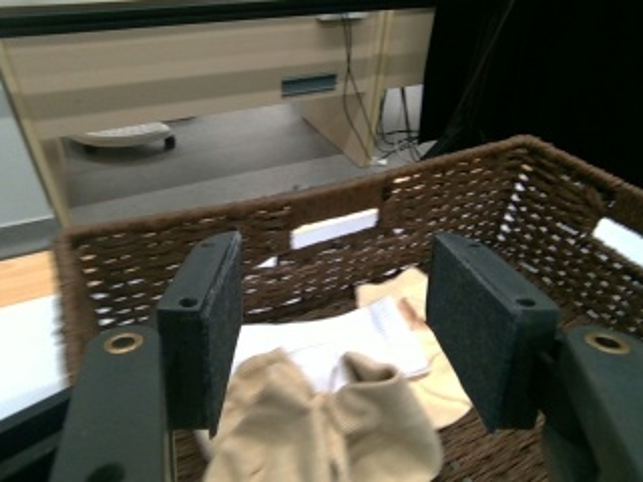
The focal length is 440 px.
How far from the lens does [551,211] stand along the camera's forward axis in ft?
1.266

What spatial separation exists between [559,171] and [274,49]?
1.226 meters

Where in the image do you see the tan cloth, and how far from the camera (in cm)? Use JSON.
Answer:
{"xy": [332, 420], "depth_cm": 23.4}

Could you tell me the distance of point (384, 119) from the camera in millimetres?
1931

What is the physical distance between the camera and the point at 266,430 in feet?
0.777

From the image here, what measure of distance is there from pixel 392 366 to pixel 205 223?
14.9 centimetres

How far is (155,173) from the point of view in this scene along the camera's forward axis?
167.8cm

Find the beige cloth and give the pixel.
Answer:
[420, 312]

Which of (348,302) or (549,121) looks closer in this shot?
(348,302)

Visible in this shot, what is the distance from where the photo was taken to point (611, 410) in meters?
0.056

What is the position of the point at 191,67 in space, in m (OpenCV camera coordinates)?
(-0.401, -0.537, 1.319)

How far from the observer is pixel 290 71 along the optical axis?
1.476m

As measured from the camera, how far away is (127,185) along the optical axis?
159.7cm

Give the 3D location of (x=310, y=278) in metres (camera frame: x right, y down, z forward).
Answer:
(-0.010, 0.030, 0.356)

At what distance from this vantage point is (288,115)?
86.33 inches

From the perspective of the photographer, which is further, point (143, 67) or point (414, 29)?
point (414, 29)

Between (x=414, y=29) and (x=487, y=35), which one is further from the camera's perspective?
(x=414, y=29)

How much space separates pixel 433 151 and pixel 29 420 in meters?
1.505

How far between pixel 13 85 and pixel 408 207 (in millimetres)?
1232

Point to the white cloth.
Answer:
(336, 346)
